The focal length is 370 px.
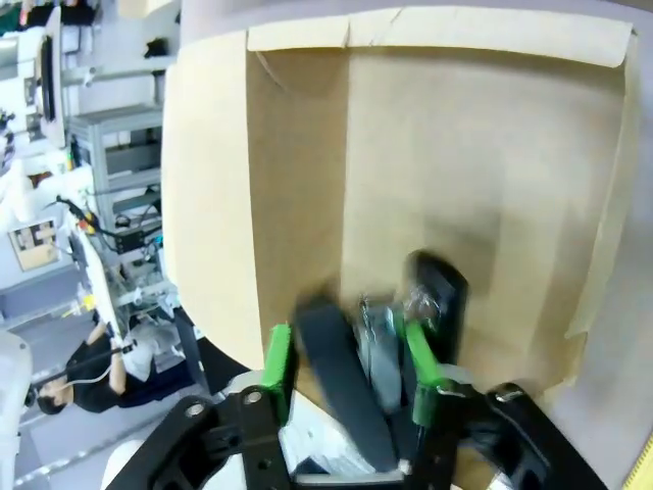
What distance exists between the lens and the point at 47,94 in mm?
1205

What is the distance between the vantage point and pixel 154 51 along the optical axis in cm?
210.5

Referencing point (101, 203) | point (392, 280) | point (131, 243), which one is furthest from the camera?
point (131, 243)

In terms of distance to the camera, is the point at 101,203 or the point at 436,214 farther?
the point at 101,203

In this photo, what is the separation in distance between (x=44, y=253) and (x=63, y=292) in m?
2.819

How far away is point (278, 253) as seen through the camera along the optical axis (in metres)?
0.255

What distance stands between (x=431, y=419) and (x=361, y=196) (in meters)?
0.189

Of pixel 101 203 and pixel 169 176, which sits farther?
pixel 101 203

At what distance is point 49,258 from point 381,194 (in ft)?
9.170

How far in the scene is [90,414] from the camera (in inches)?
113.55

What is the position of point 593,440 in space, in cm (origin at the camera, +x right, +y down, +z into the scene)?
(18.5, 13.0, 18.5)

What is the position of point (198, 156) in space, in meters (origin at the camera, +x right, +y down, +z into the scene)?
(-0.091, -0.068, 0.250)

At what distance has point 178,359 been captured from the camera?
2.317 meters

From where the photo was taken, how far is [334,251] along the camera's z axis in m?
0.292

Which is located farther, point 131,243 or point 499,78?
point 131,243

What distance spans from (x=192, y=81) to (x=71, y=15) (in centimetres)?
464.7

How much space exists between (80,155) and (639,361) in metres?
2.040

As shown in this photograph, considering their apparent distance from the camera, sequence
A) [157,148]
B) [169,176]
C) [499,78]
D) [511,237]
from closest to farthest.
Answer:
[499,78] → [511,237] → [169,176] → [157,148]

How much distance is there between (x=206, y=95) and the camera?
21.9cm

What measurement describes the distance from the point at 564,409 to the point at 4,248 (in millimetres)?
5775

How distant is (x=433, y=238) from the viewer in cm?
23.4

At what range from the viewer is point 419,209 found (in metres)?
0.235

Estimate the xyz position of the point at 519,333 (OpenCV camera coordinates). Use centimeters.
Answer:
(12.1, 5.0, 20.6)
